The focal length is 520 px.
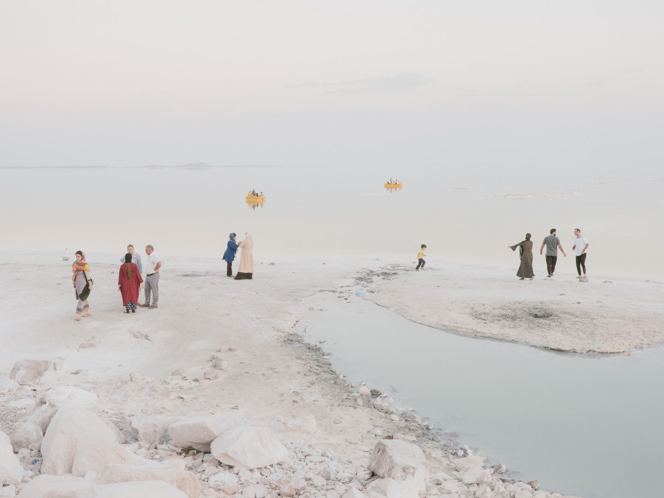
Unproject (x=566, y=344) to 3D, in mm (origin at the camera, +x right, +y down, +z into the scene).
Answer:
(5029, 2038, 11234)

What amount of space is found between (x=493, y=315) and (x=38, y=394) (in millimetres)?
9984

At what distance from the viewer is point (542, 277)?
1775 centimetres

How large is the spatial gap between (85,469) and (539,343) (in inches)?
364

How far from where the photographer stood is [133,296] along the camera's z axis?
40.3 feet

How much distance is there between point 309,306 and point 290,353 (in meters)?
3.84

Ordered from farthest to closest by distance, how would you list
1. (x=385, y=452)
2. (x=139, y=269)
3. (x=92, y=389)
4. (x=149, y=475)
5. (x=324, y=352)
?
1. (x=139, y=269)
2. (x=324, y=352)
3. (x=92, y=389)
4. (x=385, y=452)
5. (x=149, y=475)

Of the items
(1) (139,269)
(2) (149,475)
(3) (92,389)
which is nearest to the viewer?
(2) (149,475)

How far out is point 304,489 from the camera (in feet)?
18.4

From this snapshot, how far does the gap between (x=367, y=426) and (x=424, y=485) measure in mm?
1987

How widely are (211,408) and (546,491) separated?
4.63m

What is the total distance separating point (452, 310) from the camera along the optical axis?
539 inches

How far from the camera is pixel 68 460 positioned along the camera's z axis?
539cm

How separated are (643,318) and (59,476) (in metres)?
12.6

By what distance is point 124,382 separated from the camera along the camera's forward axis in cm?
860

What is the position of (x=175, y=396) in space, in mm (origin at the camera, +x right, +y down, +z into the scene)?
(-2412, 2283, 8109)

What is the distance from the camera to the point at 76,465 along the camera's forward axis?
5312mm

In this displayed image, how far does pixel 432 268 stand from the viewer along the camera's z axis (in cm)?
1989

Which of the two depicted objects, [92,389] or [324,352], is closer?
[92,389]

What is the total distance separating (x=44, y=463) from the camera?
17.7ft

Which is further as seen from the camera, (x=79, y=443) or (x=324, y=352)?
(x=324, y=352)

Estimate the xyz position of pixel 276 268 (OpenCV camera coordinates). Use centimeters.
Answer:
(-207, 73, 1967)
